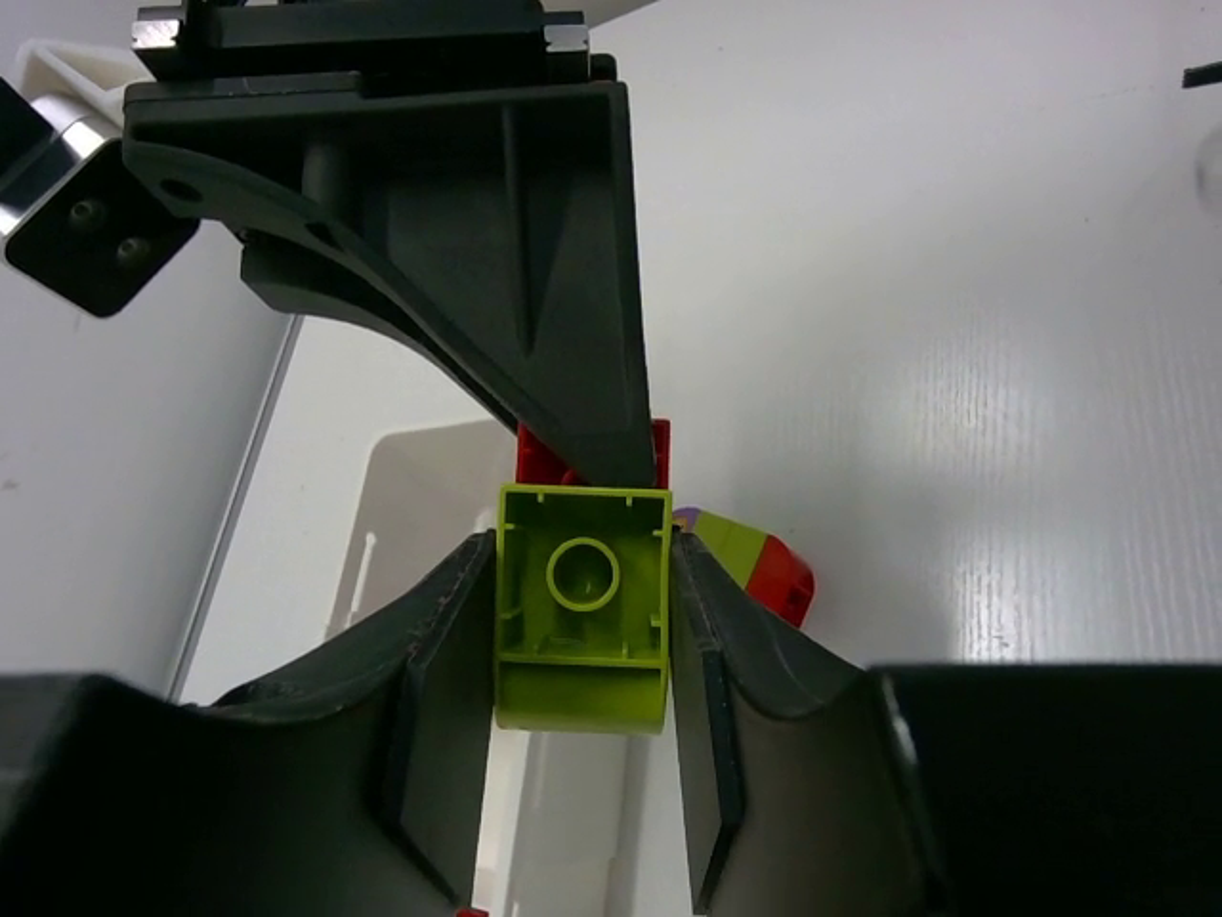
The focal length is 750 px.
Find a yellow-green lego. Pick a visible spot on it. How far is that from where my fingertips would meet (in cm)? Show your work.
Where the fingertips would meet: at (584, 552), depth ≈ 14.9 cm
Yellow-green lego: at (583, 553), depth ≈ 14.1 cm
Ahead = object depth - fingertip depth = 14.1 - 14.9 = -0.8 cm
Right of the fingertips ≈ 0.0 cm
Down from the fingertips ≈ -0.1 cm
Straight-line distance = sqrt(ahead^2 + right^2 + down^2) = sqrt((-0.8)^2 + 0.0^2 + (-0.1)^2) = 0.8 cm
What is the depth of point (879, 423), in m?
0.37
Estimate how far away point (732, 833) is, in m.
0.07
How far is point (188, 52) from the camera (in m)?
0.14
